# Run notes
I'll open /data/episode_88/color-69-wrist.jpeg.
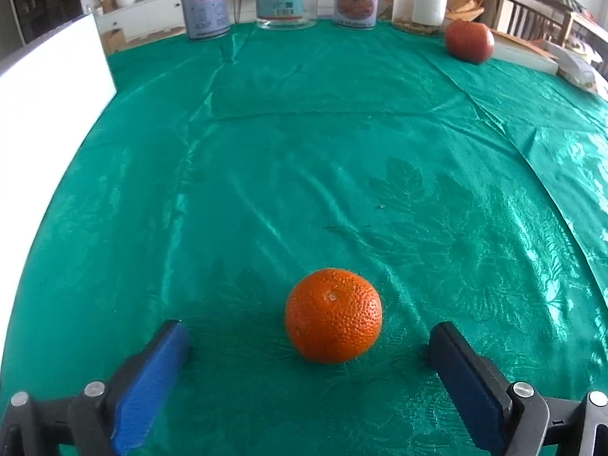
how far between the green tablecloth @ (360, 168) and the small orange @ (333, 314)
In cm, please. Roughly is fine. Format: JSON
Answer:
{"result_cm": 10}
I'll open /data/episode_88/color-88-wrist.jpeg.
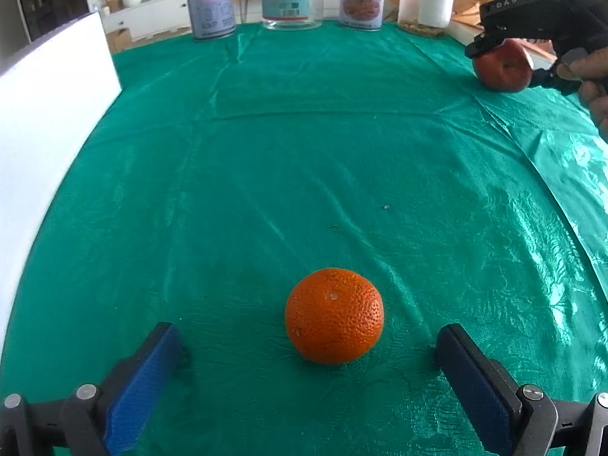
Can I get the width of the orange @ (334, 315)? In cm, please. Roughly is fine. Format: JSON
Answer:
{"result_cm": 3}
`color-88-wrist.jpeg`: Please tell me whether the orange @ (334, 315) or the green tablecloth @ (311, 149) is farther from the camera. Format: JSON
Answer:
{"result": "green tablecloth"}
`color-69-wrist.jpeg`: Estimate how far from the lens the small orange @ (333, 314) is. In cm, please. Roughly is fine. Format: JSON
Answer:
{"result_cm": 9}
